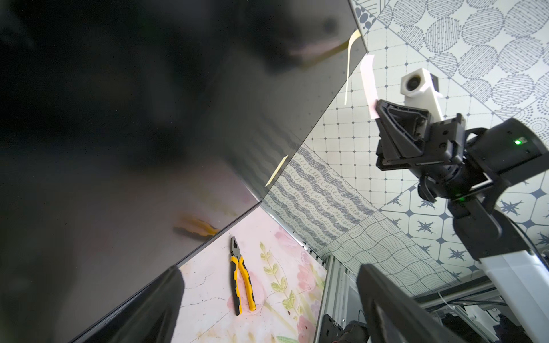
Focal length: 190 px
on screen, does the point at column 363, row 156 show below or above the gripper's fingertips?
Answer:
The point at column 363, row 156 appears above the gripper's fingertips in the photo.
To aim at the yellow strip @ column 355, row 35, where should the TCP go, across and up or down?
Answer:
Needs 9.3 centimeters right and 11.4 centimeters up to point at the yellow strip @ column 355, row 35.
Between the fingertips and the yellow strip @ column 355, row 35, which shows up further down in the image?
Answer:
In the image, the fingertips appear further down.
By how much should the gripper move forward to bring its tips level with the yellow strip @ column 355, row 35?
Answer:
18.7 centimeters or so.
